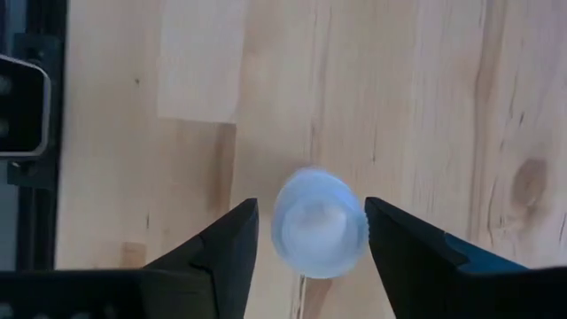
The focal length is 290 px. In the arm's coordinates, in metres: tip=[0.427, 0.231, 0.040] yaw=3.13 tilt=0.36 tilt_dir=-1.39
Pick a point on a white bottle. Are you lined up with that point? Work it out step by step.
White bottle: pixel (320, 222)
Going straight down, the gripper lands at: (316, 208)
Gap right in the picture: about 0.001 m
Gap up in the picture: about -0.001 m
Picture right, in the arm's axes = (cos(yaw), sin(yaw)) = (cos(3.13), sin(3.13)) = (-1.000, 0.012)
Picture up, in the arm's axes = (-sin(yaw), cos(yaw)) = (-0.012, -1.000)
Move = gap right * picture right + gap up * picture up = 0.001 * (-1.000, 0.012) + (-0.001) * (-0.012, -1.000) = (-0.001, 0.001) m
Target = tip + move = (0.427, 0.231) + (-0.001, 0.001) = (0.426, 0.232) m
Length of the move = sqrt((-0.001)^2 + 0.001^2) = 0.001 m
Lined up (within 0.02 m)? 0.001 < 0.02, so yes
